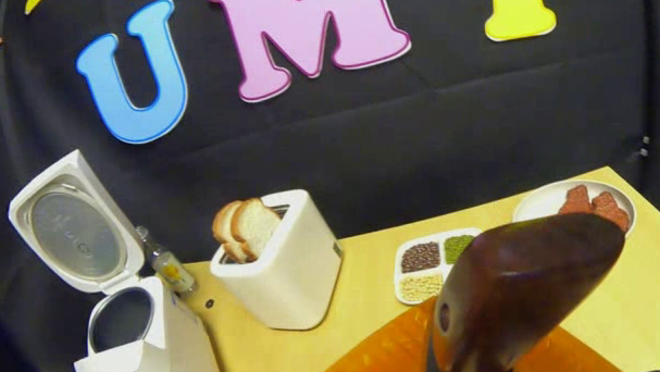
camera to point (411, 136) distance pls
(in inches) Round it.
27in
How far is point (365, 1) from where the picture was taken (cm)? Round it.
56cm
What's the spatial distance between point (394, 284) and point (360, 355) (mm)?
443mm
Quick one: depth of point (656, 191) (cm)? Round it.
63cm
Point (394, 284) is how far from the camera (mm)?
518mm
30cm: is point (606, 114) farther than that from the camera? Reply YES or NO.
YES
